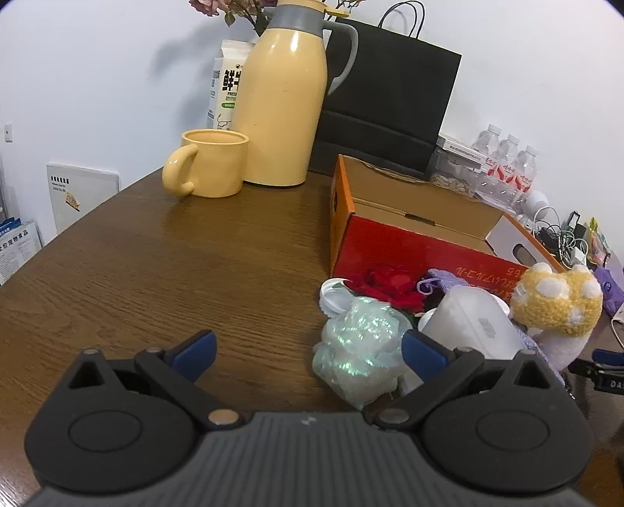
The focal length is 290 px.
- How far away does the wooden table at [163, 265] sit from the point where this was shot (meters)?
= 0.243
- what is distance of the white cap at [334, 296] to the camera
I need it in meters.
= 0.234
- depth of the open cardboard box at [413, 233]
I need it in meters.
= 0.242
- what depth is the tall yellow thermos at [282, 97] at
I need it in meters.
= 0.370
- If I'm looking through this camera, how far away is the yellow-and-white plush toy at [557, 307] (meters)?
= 0.179
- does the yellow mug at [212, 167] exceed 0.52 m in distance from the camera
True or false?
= false
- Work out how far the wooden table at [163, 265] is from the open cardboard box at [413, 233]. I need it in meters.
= 0.225
